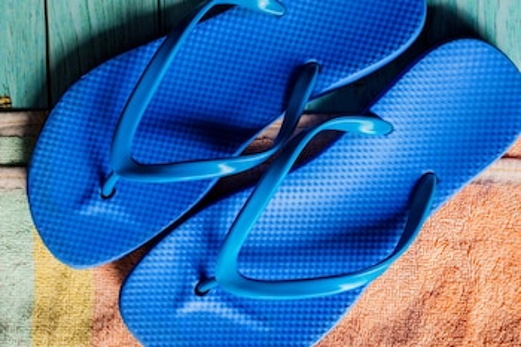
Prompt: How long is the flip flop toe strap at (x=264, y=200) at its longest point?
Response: 142 mm

